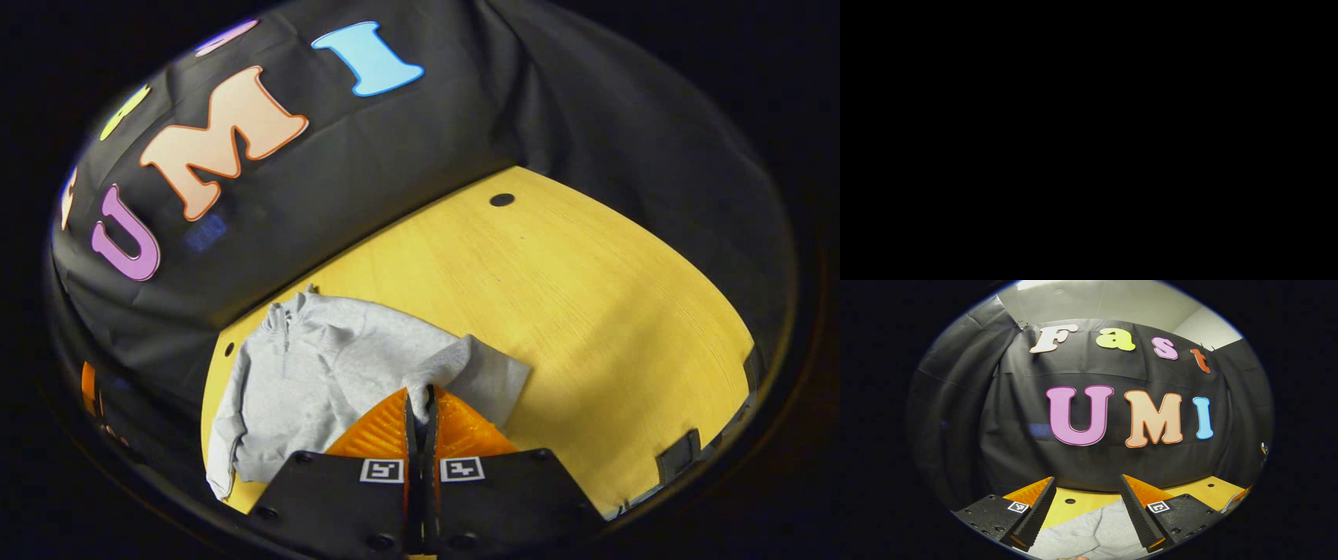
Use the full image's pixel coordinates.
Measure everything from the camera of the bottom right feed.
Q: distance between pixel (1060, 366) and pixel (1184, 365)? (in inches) 31 inches
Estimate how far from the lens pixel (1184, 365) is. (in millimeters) 553 millimeters
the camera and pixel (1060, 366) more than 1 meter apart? no
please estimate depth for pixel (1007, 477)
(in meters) 0.50 meters
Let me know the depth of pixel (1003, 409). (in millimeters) 531 millimeters
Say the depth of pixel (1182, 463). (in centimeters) 50 centimeters
